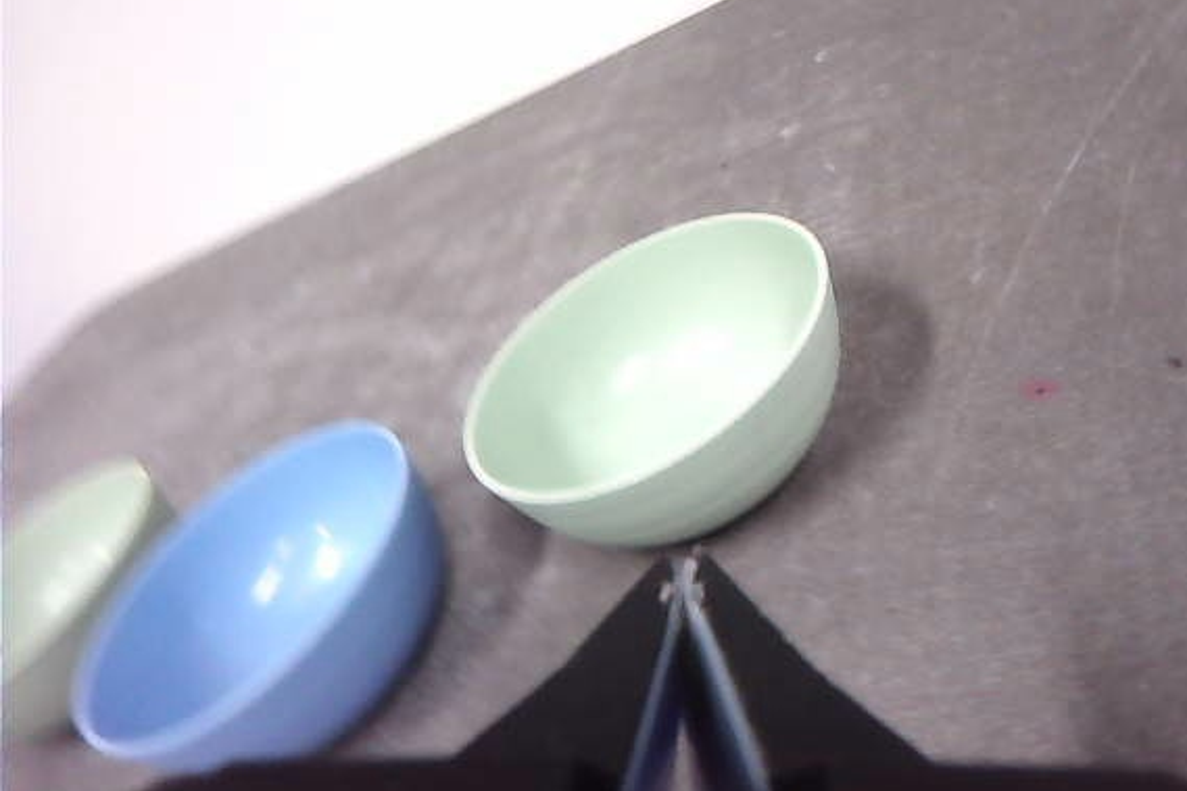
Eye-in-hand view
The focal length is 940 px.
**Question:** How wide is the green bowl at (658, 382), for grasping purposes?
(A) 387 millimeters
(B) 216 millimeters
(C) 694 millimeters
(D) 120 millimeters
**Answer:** D

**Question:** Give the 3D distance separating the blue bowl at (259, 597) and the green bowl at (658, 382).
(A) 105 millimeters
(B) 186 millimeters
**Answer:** B

